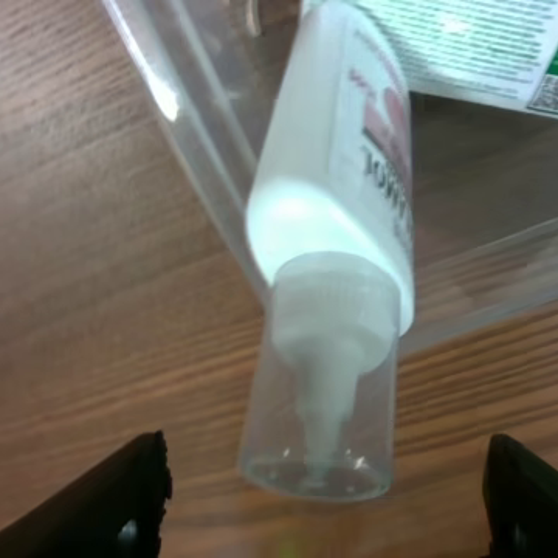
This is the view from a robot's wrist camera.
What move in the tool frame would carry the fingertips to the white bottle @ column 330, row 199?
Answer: 1 mm right, 42 mm up, 28 mm forward
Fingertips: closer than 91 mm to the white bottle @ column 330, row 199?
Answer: Yes
